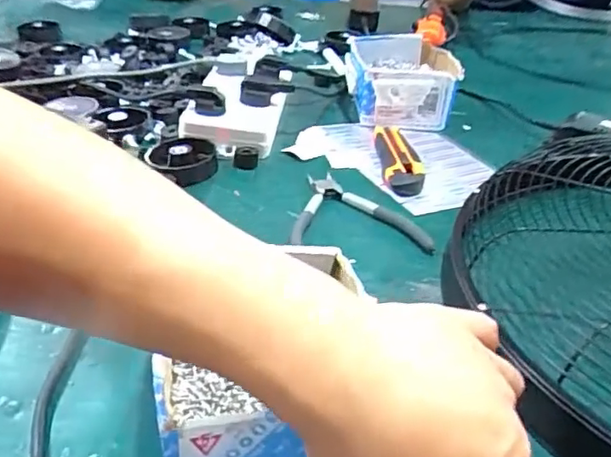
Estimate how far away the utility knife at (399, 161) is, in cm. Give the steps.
Opposite edges: (392, 127), (408, 197)
Physical size across the view ~ 7.7 cm
Size in pixels = sqrt((408 - 392)**2 + (197 - 127)**2) = 72 px
Focal length ~ 580 px
Depth = focal length * physical size / size in pixels = 580 * 7.7 / 72 = 62.0 cm
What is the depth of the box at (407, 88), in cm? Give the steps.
Opposite edges: (353, 75), (464, 75)
Physical size across the view ~ 14.2 cm
Size in pixels = 464 - 353 = 111 px
Depth = focal length * physical size / size in pixels = 580 * 14.2 / 111 = 74.2 cm
